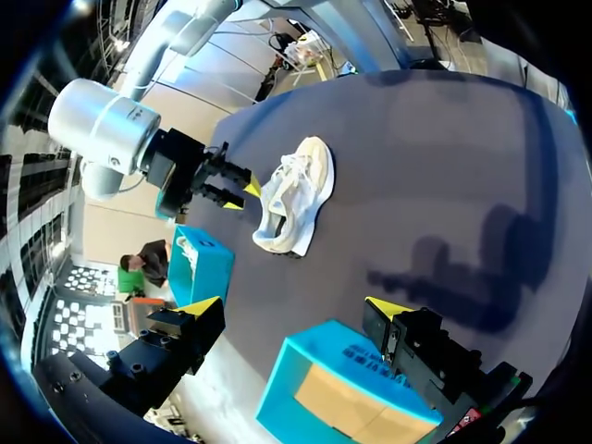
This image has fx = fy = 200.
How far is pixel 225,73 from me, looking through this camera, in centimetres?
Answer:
Approx. 175 centimetres.
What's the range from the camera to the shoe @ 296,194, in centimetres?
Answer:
Approx. 38 centimetres.
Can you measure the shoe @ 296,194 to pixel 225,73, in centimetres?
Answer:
Approx. 244 centimetres.
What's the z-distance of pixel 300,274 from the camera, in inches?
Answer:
Approx. 18 inches.
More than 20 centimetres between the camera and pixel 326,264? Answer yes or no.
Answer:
Yes.
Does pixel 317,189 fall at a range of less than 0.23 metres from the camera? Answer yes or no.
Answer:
No.
